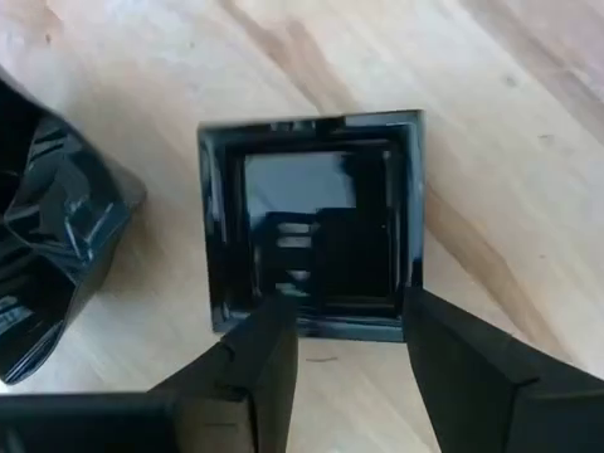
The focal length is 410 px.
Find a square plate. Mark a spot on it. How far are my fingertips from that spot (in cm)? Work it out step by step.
Where the fingertips would meet: pixel (346, 301), depth ≈ 11.0 cm
Square plate: pixel (312, 219), depth ≈ 11.5 cm
Forward = object depth − fingertip depth = 11.5 − 11.0 = 0.5 cm
Right of the fingertips ≈ -0.9 cm
Down from the fingertips ≈ -2.2 cm
Straight-line distance = √(forward² + right² + down²) = √(0.5² + (-0.9)² + (-2.2)²) = 2.4 cm
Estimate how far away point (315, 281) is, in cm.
11.8
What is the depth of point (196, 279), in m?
0.143
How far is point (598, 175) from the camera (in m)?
0.102
